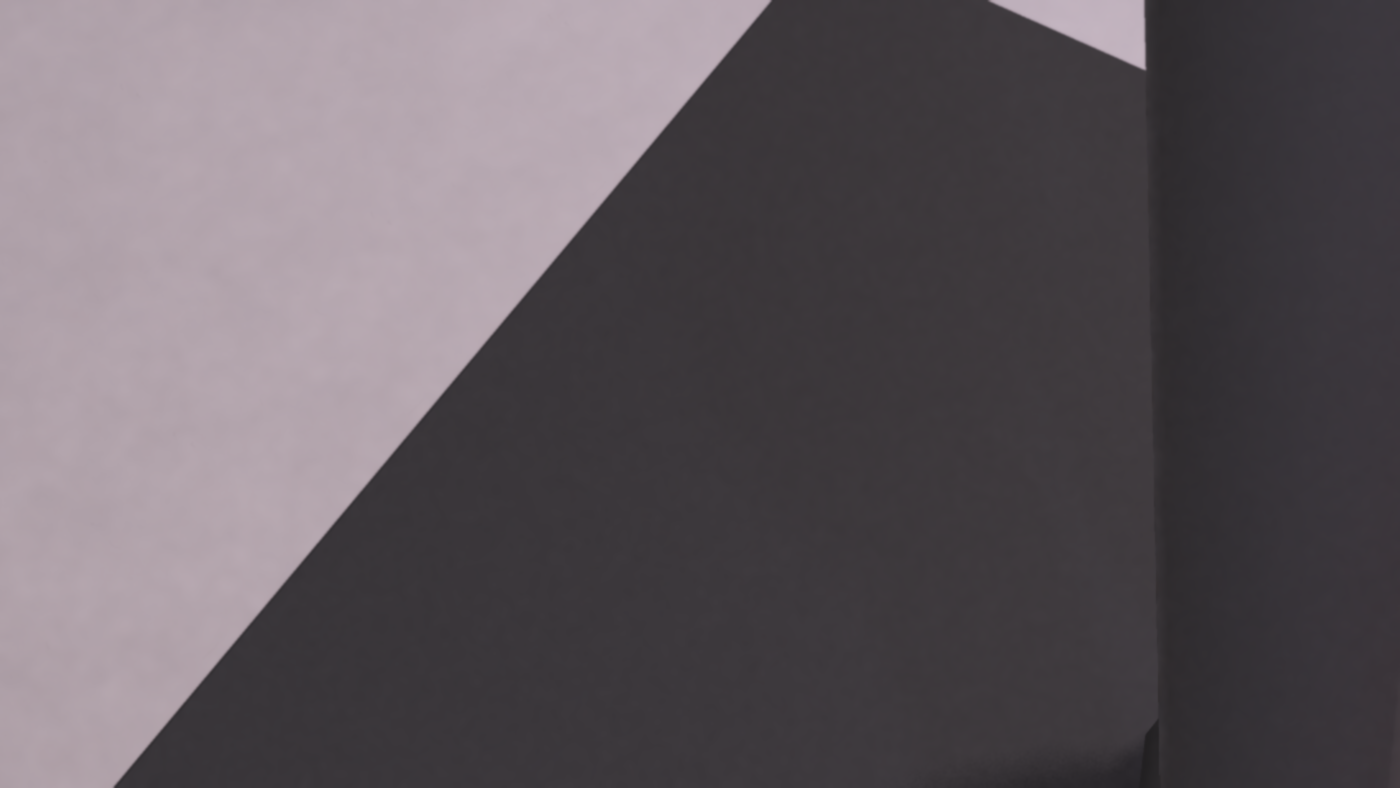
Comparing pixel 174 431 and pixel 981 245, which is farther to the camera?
pixel 174 431

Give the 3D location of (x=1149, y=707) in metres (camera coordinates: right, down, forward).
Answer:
(0.136, 0.095, 0.892)

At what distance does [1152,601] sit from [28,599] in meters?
0.939

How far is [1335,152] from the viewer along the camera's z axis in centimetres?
41.7

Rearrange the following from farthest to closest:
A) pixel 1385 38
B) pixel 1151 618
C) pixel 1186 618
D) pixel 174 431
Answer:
pixel 174 431 → pixel 1151 618 → pixel 1186 618 → pixel 1385 38

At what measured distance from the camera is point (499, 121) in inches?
74.90

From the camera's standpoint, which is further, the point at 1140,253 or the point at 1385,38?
the point at 1140,253

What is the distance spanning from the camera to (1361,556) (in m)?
0.498

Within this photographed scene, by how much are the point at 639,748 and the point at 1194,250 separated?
1.512ft

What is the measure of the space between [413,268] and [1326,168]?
4.717 ft

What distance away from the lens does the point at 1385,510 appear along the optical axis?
489 mm

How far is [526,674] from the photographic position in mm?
898

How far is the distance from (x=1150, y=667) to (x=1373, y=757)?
0.346 m

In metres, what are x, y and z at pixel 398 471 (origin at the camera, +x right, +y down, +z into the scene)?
(-0.096, 0.025, 0.942)

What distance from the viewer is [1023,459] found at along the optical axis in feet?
3.100

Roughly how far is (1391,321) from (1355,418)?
2.3 centimetres

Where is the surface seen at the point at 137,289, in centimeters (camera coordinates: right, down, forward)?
(-34.8, -6.5, 182.2)

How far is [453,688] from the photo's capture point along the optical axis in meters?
0.895

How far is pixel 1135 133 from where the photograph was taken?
3.365 feet

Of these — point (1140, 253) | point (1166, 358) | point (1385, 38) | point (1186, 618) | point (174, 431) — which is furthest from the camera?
point (174, 431)

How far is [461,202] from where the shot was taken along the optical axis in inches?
73.34

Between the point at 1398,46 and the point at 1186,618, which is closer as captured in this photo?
the point at 1398,46
